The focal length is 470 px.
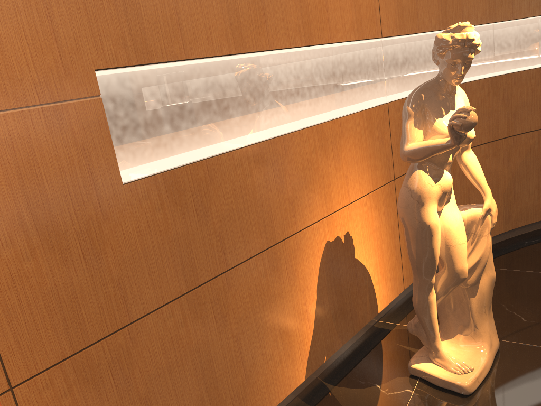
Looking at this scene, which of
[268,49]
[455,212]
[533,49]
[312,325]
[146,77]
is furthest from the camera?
[533,49]

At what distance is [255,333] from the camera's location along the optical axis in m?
2.27

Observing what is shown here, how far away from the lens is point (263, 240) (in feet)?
7.43

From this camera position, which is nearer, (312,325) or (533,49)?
(312,325)

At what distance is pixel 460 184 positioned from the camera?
3.74 meters

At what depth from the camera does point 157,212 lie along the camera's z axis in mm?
1818

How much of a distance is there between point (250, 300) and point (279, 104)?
953 millimetres

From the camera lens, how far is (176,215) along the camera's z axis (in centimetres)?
188

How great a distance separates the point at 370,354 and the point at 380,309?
0.36 meters

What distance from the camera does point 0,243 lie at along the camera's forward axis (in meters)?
1.42

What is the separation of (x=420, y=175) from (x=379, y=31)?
1135 mm

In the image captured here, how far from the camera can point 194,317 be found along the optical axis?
6.52ft

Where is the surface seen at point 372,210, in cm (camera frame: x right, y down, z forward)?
(65, 5, 299)

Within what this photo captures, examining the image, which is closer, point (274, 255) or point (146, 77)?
point (146, 77)

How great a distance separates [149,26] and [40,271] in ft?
3.11

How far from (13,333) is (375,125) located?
226 centimetres

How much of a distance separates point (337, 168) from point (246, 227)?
77 centimetres

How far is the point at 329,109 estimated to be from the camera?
8.49 feet

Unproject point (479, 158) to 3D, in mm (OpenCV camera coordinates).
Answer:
(1700, -359, 3811)

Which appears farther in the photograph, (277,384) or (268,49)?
(277,384)

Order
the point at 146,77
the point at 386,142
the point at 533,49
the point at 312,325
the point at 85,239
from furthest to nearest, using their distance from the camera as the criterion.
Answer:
the point at 533,49
the point at 386,142
the point at 312,325
the point at 146,77
the point at 85,239

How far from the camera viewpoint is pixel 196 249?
1.97 m

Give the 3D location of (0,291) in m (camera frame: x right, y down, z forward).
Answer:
(-0.82, 0.27, 1.43)
